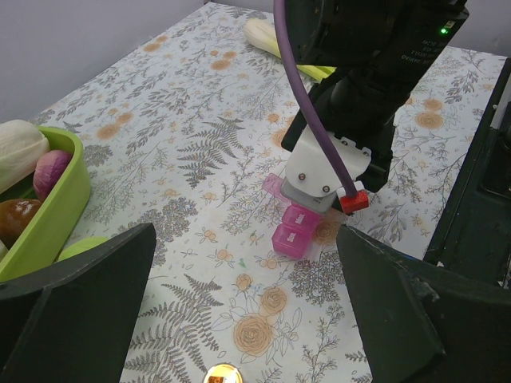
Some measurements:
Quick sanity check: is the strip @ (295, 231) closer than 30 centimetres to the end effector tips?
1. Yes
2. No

1.

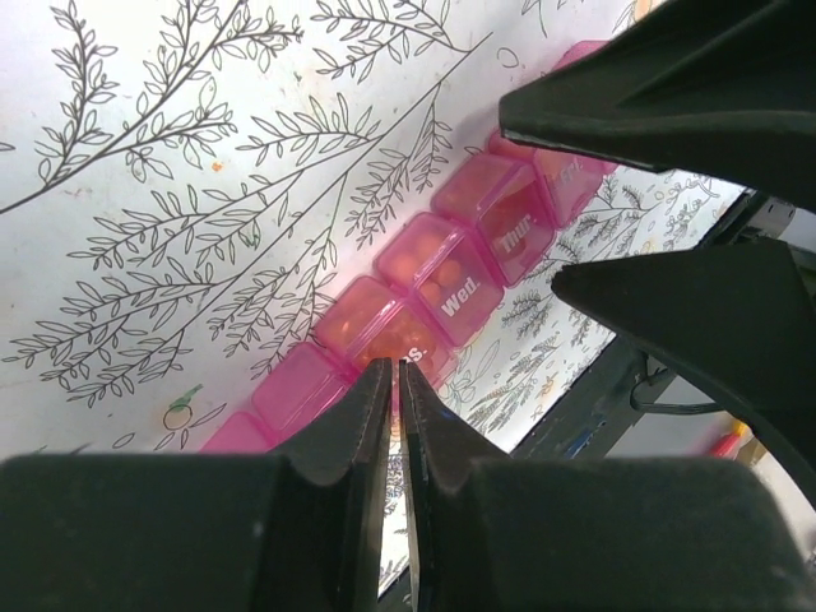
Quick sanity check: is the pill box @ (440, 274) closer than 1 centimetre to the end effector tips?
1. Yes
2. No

2.

